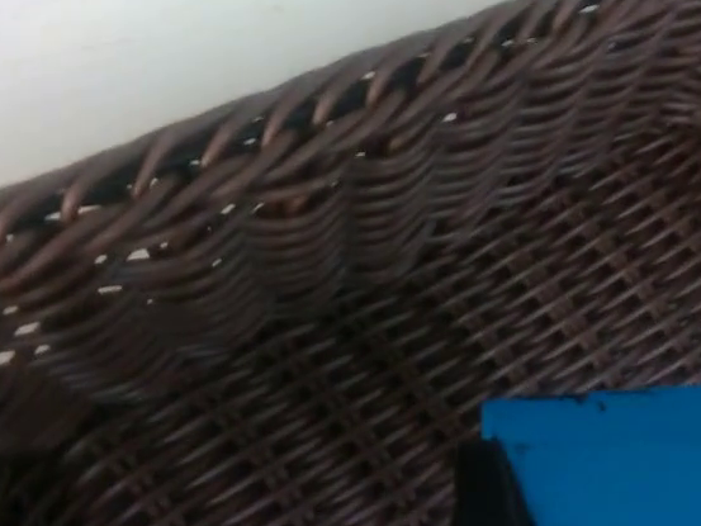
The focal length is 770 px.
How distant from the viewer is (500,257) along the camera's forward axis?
20.9cm

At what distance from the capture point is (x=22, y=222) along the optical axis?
12.3 cm

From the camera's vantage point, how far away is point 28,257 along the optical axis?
12.3 cm

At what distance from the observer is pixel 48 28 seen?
20.8cm

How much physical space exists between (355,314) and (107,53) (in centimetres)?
9.6

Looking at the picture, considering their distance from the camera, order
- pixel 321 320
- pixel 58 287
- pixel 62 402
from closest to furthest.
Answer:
pixel 58 287
pixel 62 402
pixel 321 320

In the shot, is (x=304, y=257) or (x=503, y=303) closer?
(x=304, y=257)

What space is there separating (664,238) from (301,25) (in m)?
0.12

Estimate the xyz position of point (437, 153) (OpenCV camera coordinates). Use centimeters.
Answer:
(1.9, -2.4, 17.1)

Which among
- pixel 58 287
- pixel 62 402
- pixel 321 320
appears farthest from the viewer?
pixel 321 320

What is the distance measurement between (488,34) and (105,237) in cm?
8.4

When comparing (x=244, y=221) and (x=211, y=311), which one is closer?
(x=244, y=221)

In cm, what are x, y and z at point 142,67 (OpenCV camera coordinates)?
(-5.5, -5.2, 21.2)

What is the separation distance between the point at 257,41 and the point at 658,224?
0.13 meters

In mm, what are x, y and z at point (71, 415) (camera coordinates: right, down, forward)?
(-58, 32, 165)

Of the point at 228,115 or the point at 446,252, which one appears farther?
the point at 446,252

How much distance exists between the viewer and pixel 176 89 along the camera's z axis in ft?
0.70

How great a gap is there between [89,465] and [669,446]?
0.383 feet

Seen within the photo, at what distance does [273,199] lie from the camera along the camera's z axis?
146 millimetres

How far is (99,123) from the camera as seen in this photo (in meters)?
0.20

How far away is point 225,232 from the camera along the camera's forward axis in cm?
14.7

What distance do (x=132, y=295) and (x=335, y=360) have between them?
0.189 ft

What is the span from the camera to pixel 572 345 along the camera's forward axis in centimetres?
20.7
